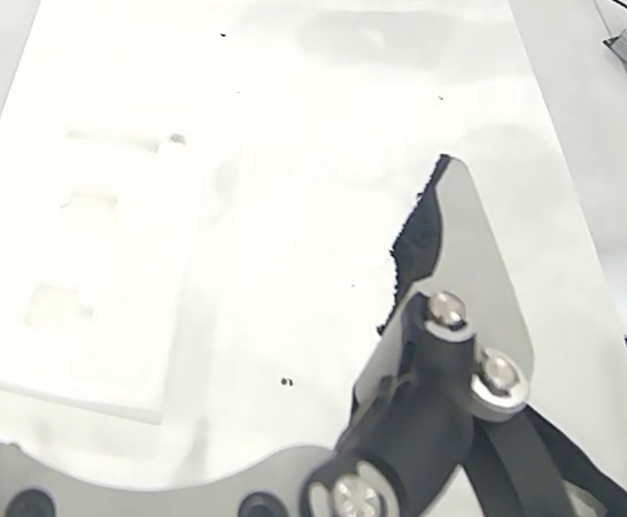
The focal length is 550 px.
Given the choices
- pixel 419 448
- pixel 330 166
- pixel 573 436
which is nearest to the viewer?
pixel 419 448

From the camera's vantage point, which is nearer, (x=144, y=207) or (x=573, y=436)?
(x=144, y=207)

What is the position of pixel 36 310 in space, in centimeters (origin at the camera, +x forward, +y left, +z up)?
(42.9, 22.1, -4.9)

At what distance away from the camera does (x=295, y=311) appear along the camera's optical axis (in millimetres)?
516

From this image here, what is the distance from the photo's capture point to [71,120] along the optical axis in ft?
1.675

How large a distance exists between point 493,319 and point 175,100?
0.531 meters

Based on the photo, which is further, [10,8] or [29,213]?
[10,8]

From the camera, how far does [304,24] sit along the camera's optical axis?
660 mm

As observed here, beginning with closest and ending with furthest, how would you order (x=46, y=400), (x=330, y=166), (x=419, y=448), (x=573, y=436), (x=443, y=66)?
(x=419, y=448) → (x=46, y=400) → (x=573, y=436) → (x=330, y=166) → (x=443, y=66)

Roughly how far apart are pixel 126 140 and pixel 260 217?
0.152 meters

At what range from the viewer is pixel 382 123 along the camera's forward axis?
0.621 m

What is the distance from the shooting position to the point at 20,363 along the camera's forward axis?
40.7 centimetres

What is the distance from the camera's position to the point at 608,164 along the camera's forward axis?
1.486 m

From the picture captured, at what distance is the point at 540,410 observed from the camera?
529mm

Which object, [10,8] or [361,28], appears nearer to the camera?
[361,28]

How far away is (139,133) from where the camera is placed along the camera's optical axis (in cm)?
52.0

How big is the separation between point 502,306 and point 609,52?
1.829 meters

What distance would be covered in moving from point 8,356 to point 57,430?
7.0cm

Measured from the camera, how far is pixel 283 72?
0.622m

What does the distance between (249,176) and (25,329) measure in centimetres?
25.9

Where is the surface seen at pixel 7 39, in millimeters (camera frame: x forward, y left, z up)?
(1258, 796, 565)

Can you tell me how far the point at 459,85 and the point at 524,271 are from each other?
0.221 meters

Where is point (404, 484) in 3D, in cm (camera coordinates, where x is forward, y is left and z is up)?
(7.9, -1.0, -2.7)
